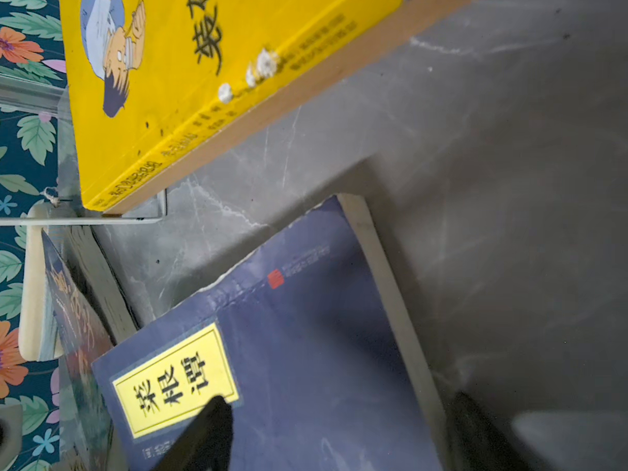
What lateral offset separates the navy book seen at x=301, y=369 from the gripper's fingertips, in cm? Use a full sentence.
The lateral move that lines the hand up with the navy book seen at x=301, y=369 is 1.0 cm to the left.

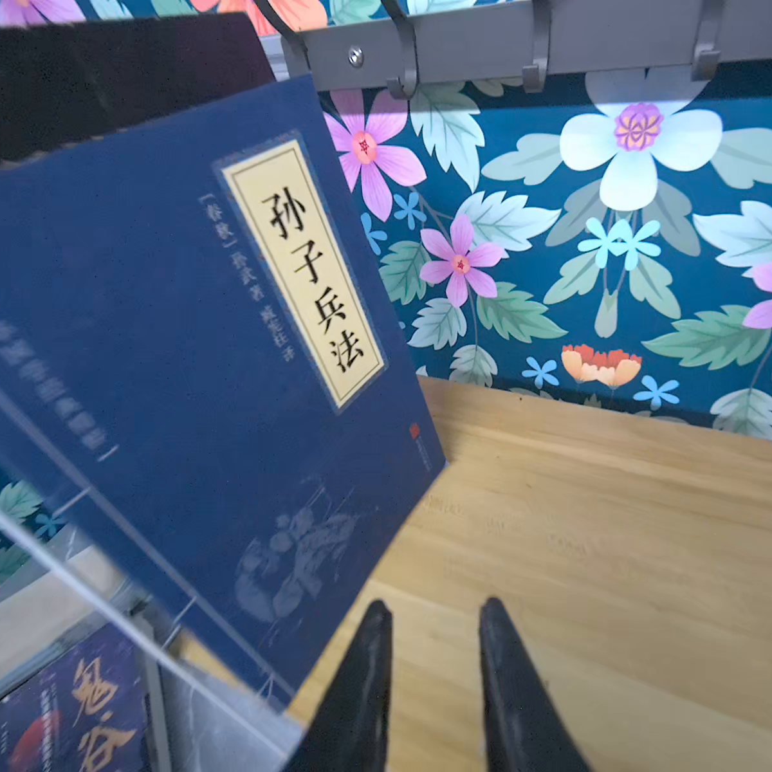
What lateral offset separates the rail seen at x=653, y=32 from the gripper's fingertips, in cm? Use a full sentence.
The lateral move that lines the hand up with the rail seen at x=653, y=32 is 10.7 cm to the right.

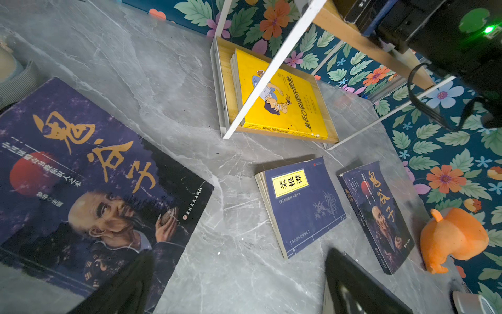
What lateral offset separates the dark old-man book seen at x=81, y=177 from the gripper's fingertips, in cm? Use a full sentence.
The lateral move that lines the hand up with the dark old-man book seen at x=81, y=177 is 16.3 cm to the left.

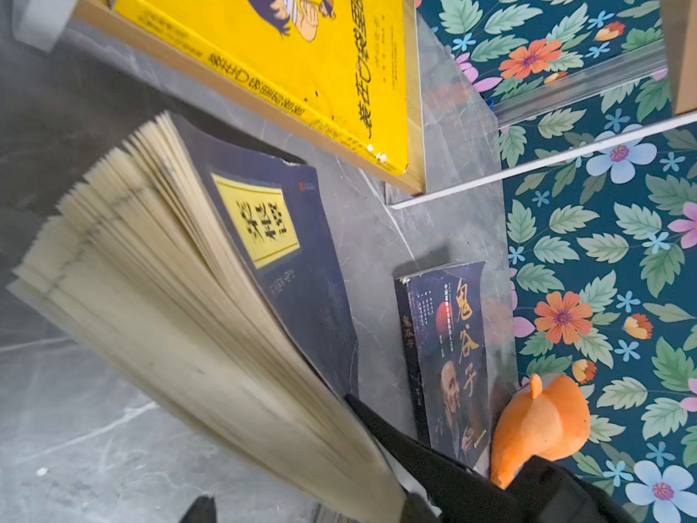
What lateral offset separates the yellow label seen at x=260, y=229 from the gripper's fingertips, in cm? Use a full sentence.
The lateral move that lines the hand up with the yellow label seen at x=260, y=229 is 2.3 cm to the left.

